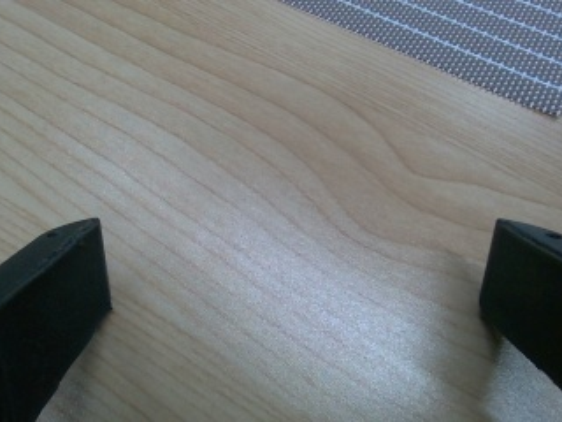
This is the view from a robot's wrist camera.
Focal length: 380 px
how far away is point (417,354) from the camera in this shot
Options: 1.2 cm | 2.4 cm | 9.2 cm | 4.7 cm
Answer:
9.2 cm
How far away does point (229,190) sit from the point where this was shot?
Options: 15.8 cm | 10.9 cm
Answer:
10.9 cm
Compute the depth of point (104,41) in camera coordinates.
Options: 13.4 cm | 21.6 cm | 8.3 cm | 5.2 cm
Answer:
13.4 cm
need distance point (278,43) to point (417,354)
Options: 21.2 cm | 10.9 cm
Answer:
10.9 cm
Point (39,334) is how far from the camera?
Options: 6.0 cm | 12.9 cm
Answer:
6.0 cm
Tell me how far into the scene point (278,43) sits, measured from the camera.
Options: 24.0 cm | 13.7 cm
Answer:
13.7 cm
